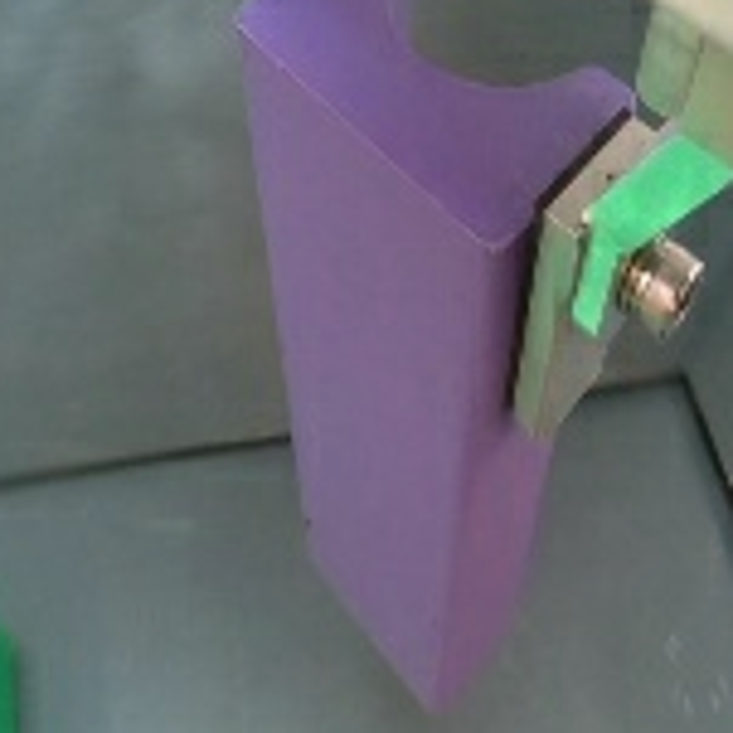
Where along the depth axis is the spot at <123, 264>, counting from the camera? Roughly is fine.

The distance between the lens and the spot at <123, 264> is 36 centimetres.

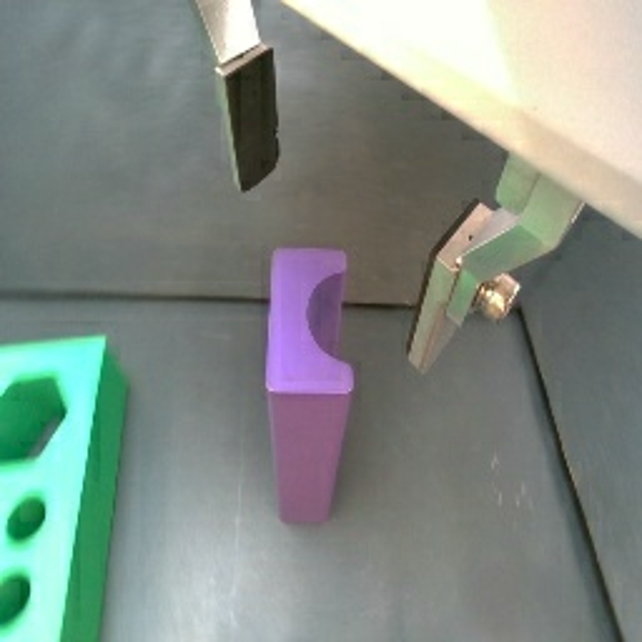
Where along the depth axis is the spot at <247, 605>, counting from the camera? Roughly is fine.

The distance between the lens and the spot at <247, 605> is 25 centimetres.

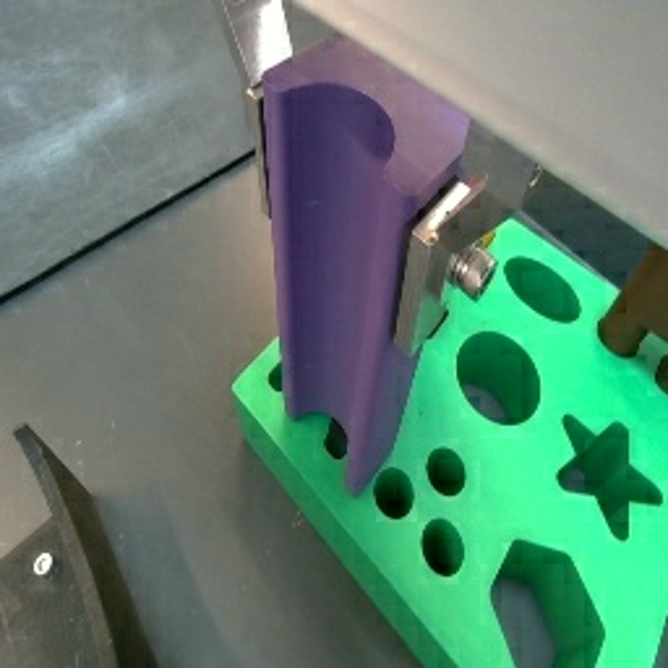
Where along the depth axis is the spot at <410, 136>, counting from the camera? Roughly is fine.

The distance between the lens and the spot at <410, 136> is 11 centimetres.

